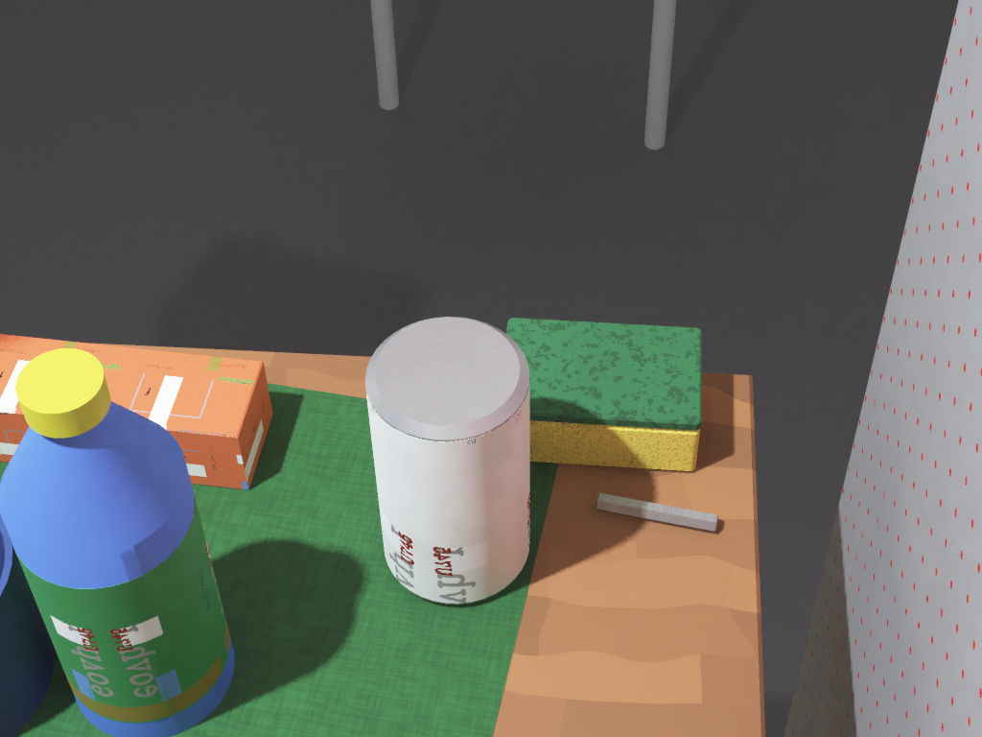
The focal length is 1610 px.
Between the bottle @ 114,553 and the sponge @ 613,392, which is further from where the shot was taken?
the sponge
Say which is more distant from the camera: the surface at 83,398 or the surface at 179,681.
the surface at 179,681
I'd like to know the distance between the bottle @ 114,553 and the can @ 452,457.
approx. 0.135 metres
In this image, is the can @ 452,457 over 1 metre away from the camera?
no
